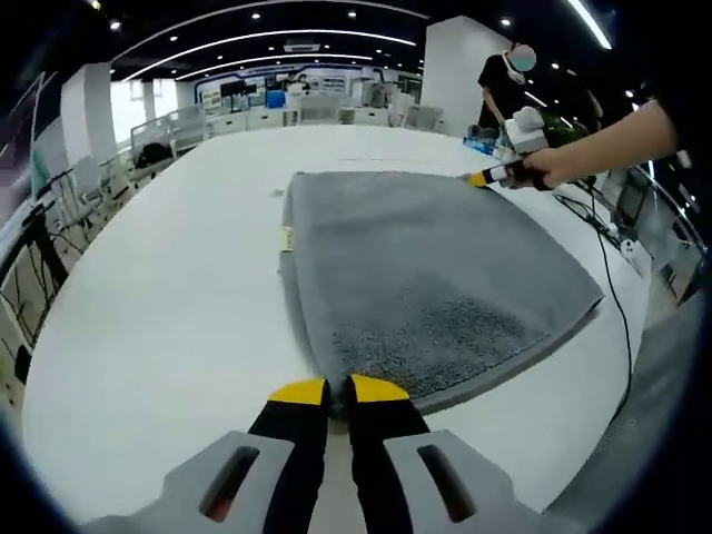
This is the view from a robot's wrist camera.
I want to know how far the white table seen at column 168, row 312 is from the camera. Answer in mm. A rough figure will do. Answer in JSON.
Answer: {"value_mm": 148}
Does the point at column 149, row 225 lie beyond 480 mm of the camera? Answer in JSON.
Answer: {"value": false}
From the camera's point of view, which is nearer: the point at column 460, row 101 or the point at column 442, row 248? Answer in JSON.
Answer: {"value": "point at column 442, row 248"}
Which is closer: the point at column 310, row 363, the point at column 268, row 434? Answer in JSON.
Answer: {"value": "point at column 268, row 434"}
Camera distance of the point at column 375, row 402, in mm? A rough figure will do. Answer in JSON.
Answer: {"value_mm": 84}
